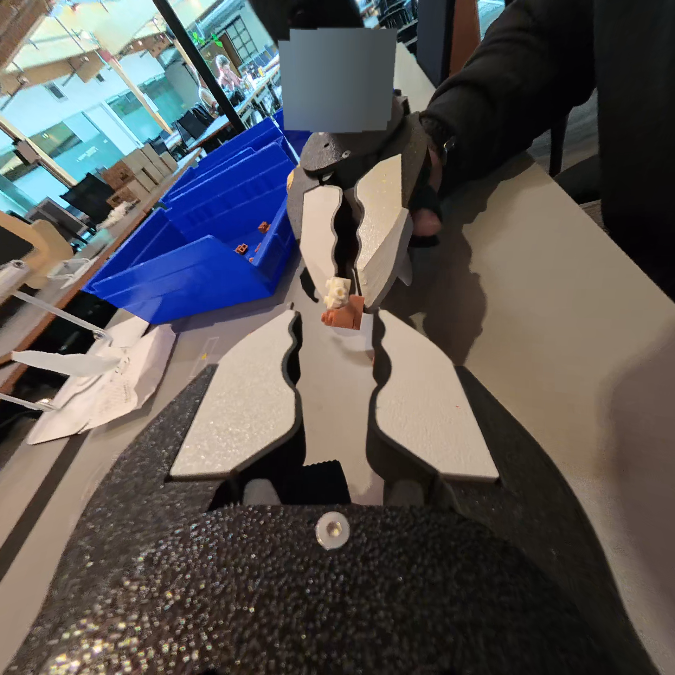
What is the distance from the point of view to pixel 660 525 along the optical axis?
0.376 ft

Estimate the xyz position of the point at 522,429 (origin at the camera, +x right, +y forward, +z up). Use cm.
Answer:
(4.7, 7.2, -2.3)

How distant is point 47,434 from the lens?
0.407m

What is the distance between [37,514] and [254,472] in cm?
43.2

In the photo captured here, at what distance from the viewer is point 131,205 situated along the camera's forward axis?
2.253 metres

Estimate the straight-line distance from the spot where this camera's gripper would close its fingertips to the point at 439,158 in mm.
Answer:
201

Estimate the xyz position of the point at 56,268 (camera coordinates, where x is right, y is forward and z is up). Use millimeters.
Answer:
(-1576, 1586, 385)

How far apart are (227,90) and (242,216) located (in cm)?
497.6

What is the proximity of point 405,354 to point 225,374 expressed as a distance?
0.059 m

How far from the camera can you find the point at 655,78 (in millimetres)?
158

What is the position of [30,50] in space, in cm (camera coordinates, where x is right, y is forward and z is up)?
(-468.0, 431.6, 438.0)

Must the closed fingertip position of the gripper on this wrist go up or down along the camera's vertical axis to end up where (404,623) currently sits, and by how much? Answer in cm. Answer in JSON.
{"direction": "down", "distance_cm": 5.1}

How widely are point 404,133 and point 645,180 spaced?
0.156m

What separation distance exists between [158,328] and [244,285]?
5.64 inches

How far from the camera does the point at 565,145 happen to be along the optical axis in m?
1.399

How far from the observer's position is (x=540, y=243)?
8.73 inches

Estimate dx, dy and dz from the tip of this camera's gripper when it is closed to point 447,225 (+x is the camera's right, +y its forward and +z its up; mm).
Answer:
(111, 142, 102)

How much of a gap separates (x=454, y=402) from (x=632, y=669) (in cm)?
5.0

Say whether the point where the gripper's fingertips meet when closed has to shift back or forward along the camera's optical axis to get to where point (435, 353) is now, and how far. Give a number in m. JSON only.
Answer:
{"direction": "back", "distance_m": 0.044}

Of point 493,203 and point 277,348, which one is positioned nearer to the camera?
point 277,348

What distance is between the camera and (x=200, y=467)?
63mm

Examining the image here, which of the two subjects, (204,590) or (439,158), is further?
(439,158)

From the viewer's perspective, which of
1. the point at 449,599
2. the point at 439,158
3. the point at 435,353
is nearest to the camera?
the point at 449,599

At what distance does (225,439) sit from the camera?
6.8 cm

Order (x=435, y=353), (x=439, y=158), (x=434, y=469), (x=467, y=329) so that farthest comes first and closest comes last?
(x=439, y=158)
(x=467, y=329)
(x=435, y=353)
(x=434, y=469)

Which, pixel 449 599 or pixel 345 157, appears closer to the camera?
pixel 449 599

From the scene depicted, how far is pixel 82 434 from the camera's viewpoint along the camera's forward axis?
0.370 meters
